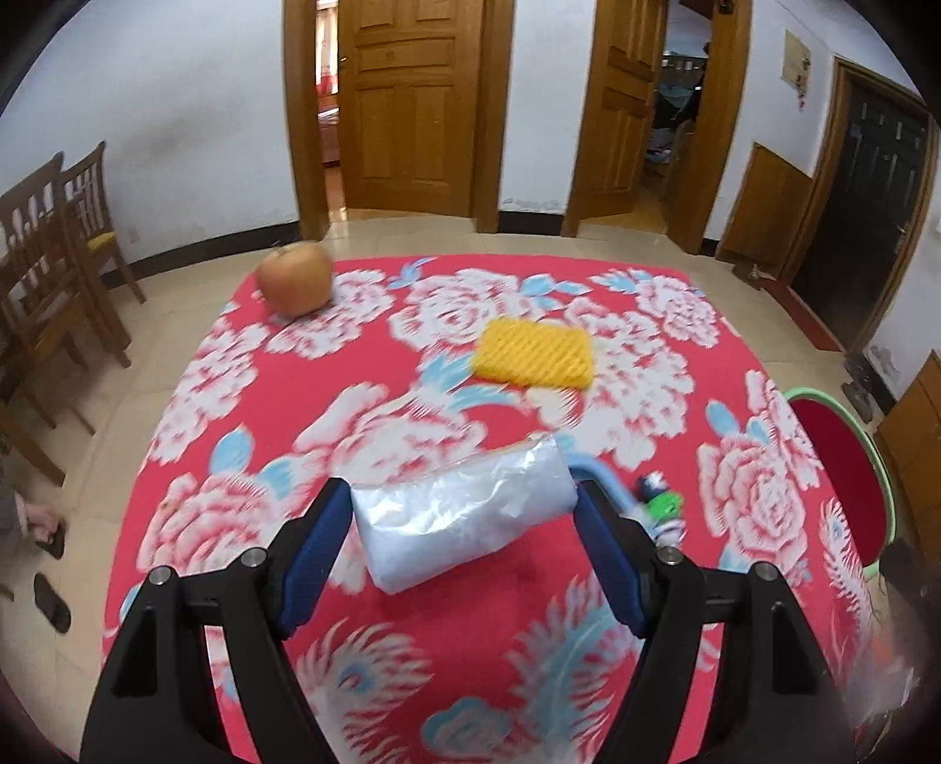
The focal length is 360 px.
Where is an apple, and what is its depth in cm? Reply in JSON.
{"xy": [296, 279], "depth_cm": 25.9}
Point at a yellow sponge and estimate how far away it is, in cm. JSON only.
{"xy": [534, 352], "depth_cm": 24.7}
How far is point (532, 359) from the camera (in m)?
0.243
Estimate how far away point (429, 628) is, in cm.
14.0
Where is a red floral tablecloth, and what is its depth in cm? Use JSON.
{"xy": [470, 646], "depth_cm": 13.4}
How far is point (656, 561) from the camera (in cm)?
7.1
